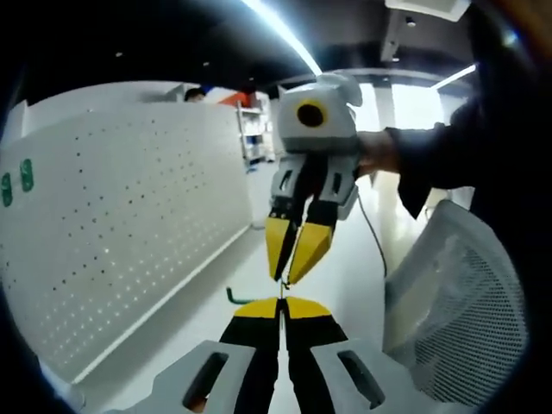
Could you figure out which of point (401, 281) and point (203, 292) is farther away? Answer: Point (203, 292)
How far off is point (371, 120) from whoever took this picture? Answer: 167.1 in
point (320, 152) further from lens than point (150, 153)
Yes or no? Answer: No
